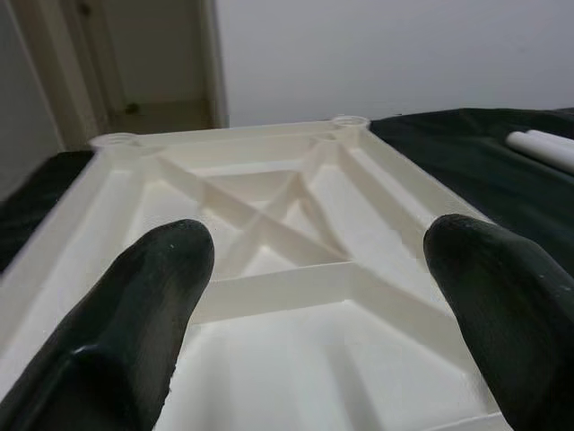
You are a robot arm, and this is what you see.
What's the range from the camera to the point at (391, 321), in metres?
Roughly 0.221 metres
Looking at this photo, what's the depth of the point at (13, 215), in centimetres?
Roughly 34.9 centimetres
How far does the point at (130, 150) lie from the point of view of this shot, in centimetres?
Roughly 41.3 centimetres
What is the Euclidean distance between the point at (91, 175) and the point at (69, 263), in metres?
Roughly 0.147 metres
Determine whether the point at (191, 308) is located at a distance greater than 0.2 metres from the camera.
No
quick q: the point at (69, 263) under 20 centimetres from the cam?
No
